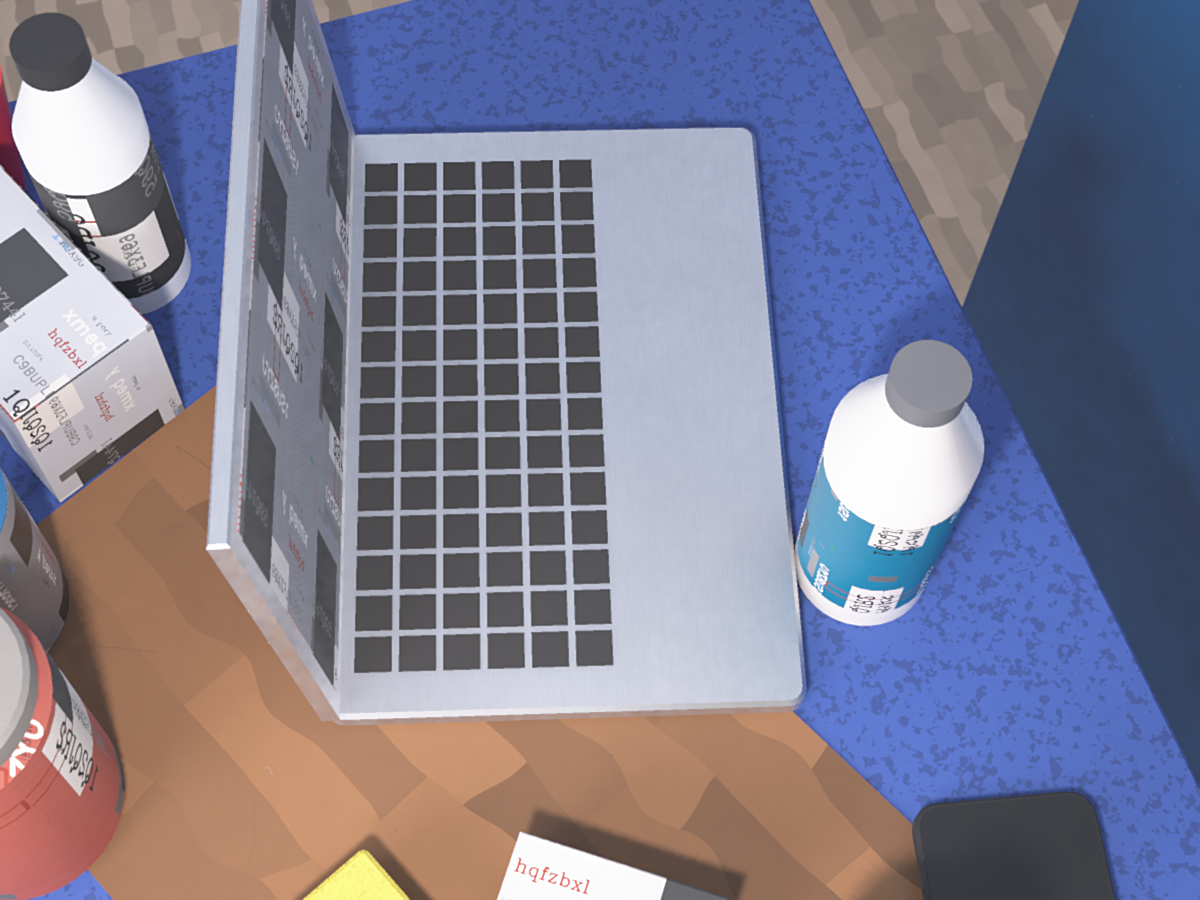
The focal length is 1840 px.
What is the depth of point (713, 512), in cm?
82.2
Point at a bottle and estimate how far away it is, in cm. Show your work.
Location: (889, 486)
Opposite edges: (820, 457), (963, 505)
Apparent size = sqrt((963 - 820)^2 + (505 - 457)^2) = 151 px
Physical size ≈ 5.8 cm
Depth = focal length * physical size / apparent size = 1840 * 5.8 / 151 = 70.7 cm
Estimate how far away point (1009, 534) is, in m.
0.835
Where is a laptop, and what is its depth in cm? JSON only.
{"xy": [497, 411], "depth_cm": 84.2}
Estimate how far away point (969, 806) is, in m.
0.768
